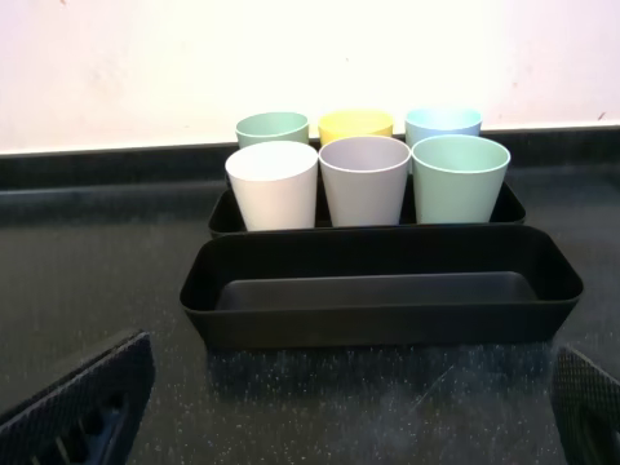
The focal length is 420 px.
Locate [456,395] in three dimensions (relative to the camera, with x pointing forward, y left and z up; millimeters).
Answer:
(247, -88, -98)

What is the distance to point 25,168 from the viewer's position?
20.08 inches

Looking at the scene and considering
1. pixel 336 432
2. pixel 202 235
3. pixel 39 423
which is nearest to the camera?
pixel 39 423

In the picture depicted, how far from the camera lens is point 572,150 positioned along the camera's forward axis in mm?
460

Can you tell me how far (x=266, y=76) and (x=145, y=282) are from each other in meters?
0.246

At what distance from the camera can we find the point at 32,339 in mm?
319

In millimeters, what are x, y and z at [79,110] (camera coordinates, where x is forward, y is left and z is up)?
(484, 261, 138)

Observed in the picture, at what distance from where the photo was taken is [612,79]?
44.2cm

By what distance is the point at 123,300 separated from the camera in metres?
0.348

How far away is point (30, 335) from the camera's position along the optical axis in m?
0.323

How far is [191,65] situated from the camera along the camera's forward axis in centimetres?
45.0

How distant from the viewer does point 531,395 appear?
0.793ft

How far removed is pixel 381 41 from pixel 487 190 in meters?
0.214

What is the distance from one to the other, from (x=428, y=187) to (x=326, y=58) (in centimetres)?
20.6

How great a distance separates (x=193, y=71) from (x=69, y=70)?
0.443ft

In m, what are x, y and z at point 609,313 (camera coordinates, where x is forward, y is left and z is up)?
(0.288, -0.215, -0.058)

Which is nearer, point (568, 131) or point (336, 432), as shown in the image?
point (336, 432)

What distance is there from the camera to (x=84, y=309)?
0.343m

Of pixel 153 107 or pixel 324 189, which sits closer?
pixel 324 189

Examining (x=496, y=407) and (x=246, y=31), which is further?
(x=246, y=31)

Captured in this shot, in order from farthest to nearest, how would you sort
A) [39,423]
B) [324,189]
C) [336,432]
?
1. [324,189]
2. [336,432]
3. [39,423]

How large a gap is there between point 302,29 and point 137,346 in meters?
0.407

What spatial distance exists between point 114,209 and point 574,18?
1.743 ft
